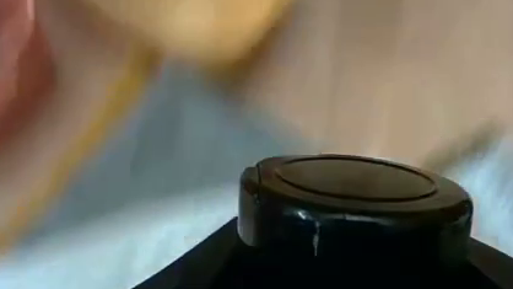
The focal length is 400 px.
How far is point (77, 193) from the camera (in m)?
0.185
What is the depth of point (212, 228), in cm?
19.5
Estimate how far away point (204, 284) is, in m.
0.067
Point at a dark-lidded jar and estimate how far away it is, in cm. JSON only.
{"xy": [354, 223], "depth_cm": 6.3}
